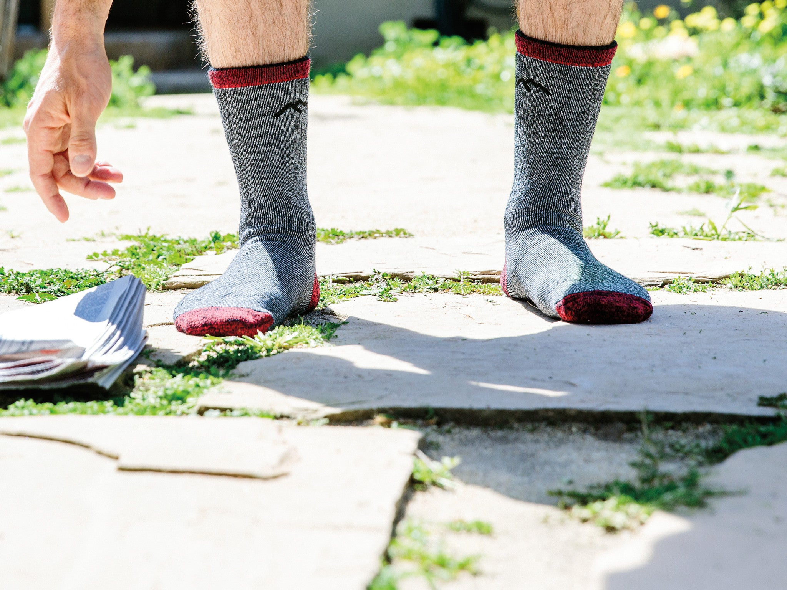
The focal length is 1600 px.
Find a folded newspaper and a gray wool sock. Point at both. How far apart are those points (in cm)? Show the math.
Folded newspaper: pixel (42, 343), depth ~ 127.6 cm
Gray wool sock: pixel (557, 188), depth ~ 157.7 cm
Difference across the image ~ 46.9 cm
Depth difference = 157.7 - 127.6 = 30.1 cm
Total distance = sqrt(difference across the image**2 + depth difference**2) = sqrt(46.9**2 + 30.1**2) = 55.7 cm
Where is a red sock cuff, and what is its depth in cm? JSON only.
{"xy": [564, 52], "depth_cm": 155.1}
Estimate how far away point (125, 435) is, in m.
1.171
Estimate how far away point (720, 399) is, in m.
1.227
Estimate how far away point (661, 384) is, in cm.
126.0
